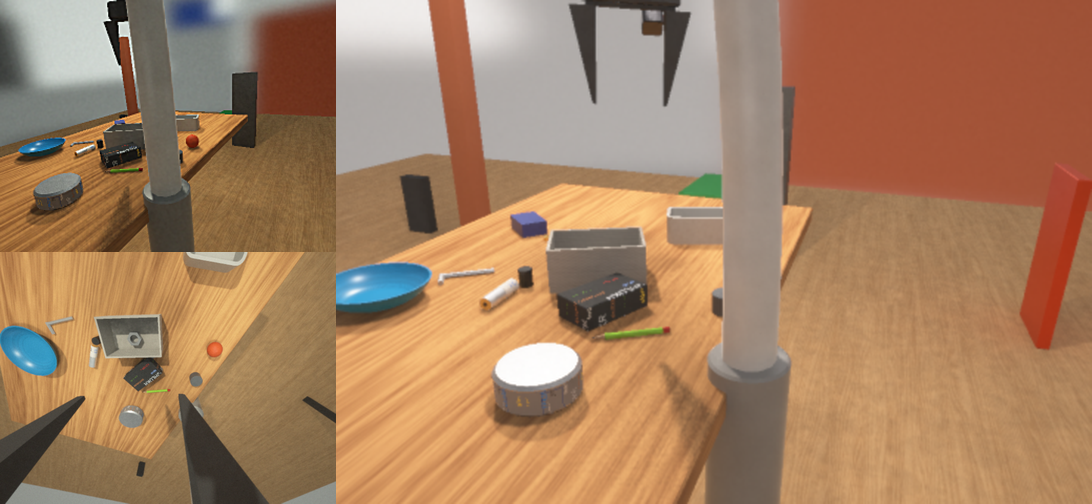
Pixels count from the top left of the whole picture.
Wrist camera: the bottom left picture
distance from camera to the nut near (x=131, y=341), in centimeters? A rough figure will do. 33
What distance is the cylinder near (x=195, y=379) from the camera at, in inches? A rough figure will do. 14
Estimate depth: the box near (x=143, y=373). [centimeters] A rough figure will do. 35
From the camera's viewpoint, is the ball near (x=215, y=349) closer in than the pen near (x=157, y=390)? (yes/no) Yes.
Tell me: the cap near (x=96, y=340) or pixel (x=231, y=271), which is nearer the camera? pixel (x=231, y=271)
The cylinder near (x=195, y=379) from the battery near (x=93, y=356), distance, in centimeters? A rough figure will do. 29
